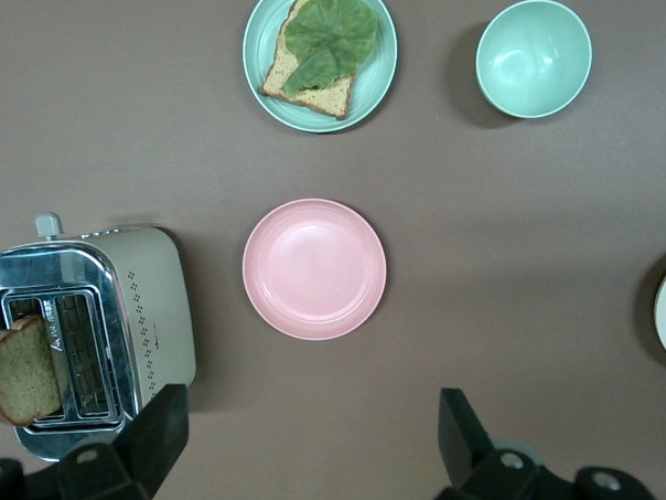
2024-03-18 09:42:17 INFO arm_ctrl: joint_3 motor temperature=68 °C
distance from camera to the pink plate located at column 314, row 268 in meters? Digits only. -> 0.607
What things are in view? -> There's a toaster with a slice of bread, a pink plate, a teal plate with bread and a green leaf, a teal bowl, part of a white object at the right edge, and the dark gripper fingers.
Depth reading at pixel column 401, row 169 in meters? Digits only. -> 0.579
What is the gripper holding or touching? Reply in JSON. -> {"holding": null, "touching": null}
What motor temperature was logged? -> The logged motor temperature for joint_3 was 68 °C.
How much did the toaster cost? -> Can't tell from the photo.
